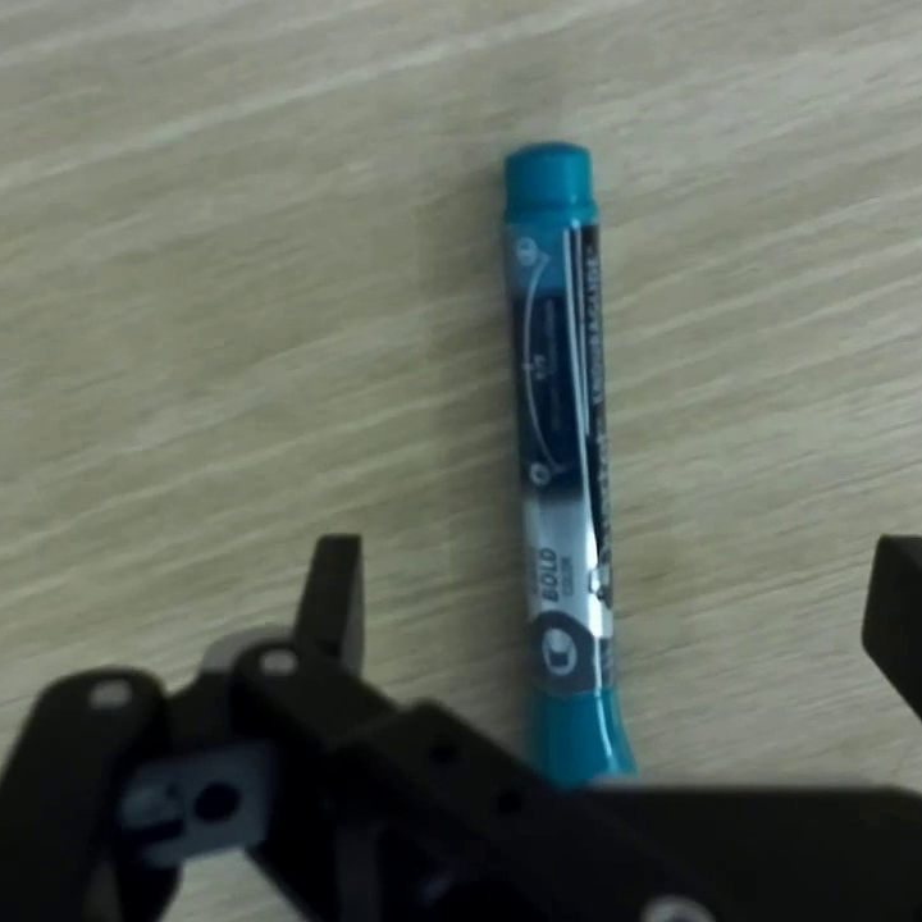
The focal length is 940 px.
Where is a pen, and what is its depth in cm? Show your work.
Location: (558, 410)
Edge pixels: (519, 466), (606, 460)
Apparent size = √((606 − 519)² + (466 − 460)²) = 87 px
True size ≈ 1.5 cm
Distance = focal length × true size ÷ apparent size = 940 × 1.5 ÷ 87 = 16.2 cm
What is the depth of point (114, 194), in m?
0.155
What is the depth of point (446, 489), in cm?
17.5
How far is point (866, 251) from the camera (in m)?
0.166
